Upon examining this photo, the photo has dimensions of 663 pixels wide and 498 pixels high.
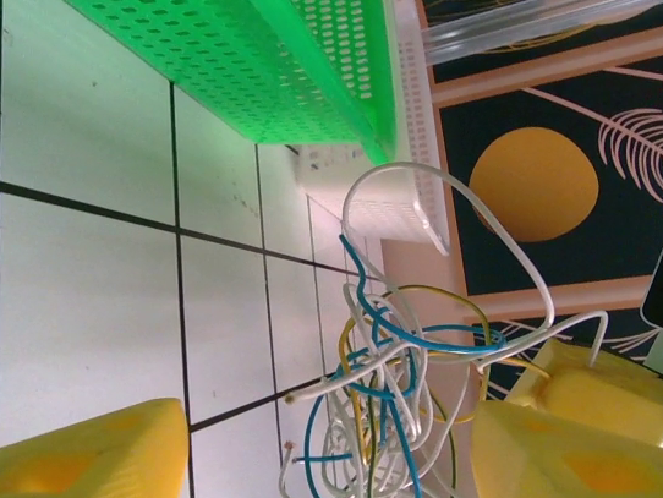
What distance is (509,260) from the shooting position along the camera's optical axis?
73.3 centimetres

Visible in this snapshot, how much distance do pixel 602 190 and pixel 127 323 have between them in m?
0.70

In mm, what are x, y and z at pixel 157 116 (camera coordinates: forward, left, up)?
(246, 90, 68)

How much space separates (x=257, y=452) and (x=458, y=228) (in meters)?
0.55

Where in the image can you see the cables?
(383, 428)

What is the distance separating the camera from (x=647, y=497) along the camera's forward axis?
0.199 feet

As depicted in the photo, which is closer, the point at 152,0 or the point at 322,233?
the point at 152,0

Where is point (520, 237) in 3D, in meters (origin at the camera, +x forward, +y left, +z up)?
(0.725, -0.281, 0.016)

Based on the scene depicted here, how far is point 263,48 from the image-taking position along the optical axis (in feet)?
0.67

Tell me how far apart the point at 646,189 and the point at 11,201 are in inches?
30.02

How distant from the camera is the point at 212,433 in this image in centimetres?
25.3

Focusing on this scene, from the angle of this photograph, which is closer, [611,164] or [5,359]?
[5,359]

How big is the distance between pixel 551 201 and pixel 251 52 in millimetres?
627

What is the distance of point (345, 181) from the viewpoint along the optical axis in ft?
1.31

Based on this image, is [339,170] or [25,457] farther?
[339,170]

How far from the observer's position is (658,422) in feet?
0.48

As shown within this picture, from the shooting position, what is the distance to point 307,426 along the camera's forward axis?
0.37m

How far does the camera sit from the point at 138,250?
220 mm
